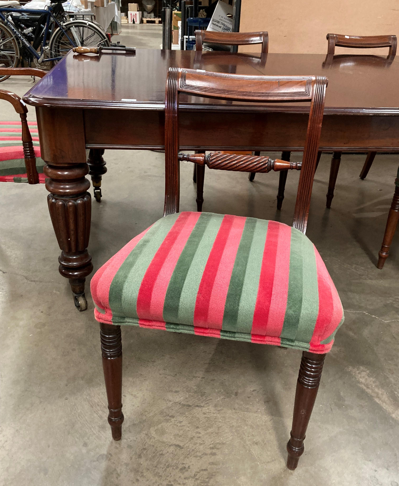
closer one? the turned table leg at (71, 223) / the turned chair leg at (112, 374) the turned chair leg
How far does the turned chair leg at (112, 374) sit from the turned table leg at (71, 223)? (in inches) around 24 in
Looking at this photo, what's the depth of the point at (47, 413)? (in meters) around 1.90 m
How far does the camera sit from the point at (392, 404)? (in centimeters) around 196 cm
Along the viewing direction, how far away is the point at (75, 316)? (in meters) around 2.29 m
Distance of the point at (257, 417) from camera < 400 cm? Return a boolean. true
